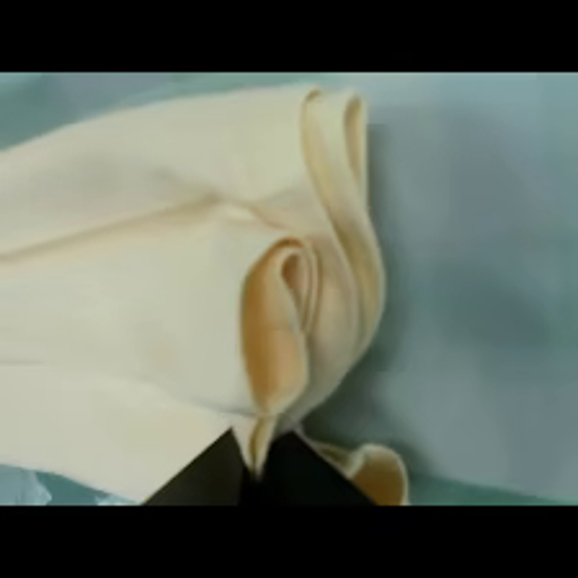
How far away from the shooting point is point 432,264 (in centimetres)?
14.3

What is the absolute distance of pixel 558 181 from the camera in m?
0.12

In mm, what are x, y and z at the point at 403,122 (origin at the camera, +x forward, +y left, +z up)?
(124, -32, 42)

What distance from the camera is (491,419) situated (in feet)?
0.53

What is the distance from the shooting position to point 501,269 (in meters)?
0.13

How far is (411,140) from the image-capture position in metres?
0.13

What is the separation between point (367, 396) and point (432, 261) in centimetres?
5.3

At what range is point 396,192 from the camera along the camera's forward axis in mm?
137

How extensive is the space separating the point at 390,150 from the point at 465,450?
91 millimetres

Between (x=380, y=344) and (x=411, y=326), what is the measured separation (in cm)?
1.2

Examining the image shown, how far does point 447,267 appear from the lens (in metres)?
0.14

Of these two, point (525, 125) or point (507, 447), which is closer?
point (525, 125)

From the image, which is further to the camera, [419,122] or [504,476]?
[504,476]

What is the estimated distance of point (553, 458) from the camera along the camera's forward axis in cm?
15.8

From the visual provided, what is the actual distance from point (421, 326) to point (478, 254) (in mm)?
28

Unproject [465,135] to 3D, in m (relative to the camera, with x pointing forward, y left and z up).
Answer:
(0.119, -0.043, 0.037)

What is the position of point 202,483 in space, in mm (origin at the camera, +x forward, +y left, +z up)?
(141, 12, -39)

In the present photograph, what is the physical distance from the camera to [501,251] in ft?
0.43
